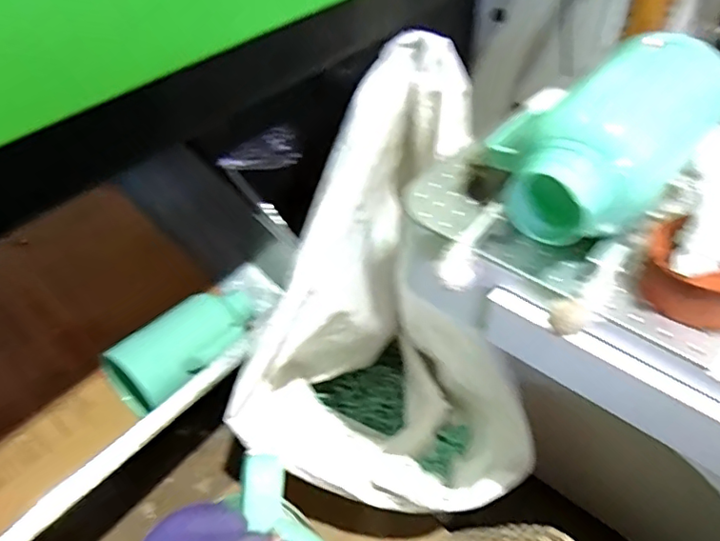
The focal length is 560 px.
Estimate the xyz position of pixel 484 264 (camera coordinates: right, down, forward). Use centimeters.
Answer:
(11.8, -0.6, 53.3)

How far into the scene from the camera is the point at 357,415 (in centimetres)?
111.6

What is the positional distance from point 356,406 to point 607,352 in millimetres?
691

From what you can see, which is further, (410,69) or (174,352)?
(410,69)

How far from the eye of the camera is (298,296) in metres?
0.812

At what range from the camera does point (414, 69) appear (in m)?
0.970

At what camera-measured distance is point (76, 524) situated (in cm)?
69.8

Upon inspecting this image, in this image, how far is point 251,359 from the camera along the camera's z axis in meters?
0.814

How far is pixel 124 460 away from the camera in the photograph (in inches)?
28.96

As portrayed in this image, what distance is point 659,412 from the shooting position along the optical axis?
0.487 meters

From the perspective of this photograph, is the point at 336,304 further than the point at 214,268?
No

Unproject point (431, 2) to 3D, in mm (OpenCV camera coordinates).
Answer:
(133, -497, 1039)

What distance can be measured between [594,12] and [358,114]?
0.709 m

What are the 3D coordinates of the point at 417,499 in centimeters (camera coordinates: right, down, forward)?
(7.5, 29.9, 73.3)

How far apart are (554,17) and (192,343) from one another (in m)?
1.058

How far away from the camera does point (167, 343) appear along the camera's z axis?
0.847 m

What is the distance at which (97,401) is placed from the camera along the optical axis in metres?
0.900

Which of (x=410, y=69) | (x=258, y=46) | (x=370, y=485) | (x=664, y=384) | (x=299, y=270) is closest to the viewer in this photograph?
(x=664, y=384)

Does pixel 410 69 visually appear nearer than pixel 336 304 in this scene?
No

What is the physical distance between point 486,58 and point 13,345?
4.067ft

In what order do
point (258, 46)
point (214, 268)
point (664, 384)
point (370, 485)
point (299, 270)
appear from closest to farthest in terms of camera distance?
1. point (664, 384)
2. point (258, 46)
3. point (370, 485)
4. point (299, 270)
5. point (214, 268)

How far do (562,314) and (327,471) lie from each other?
1.446 feet

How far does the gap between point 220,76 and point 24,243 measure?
52.1 cm
